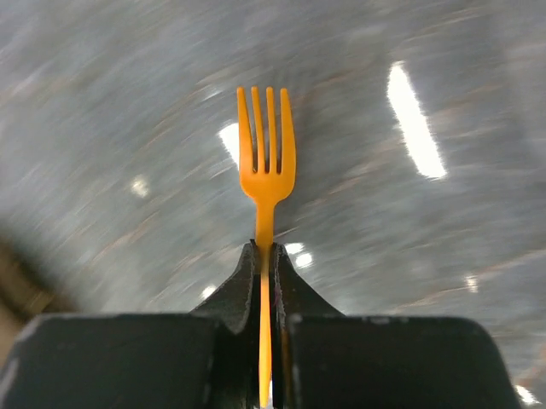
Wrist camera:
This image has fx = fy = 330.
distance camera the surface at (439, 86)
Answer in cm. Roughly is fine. 12
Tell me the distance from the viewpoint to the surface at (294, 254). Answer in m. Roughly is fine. 0.16
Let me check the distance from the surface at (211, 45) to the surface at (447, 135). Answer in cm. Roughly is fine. 10
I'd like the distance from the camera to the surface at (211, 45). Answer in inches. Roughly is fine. 5
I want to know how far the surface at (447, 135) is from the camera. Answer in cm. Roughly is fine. 13
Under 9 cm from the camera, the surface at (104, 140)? No
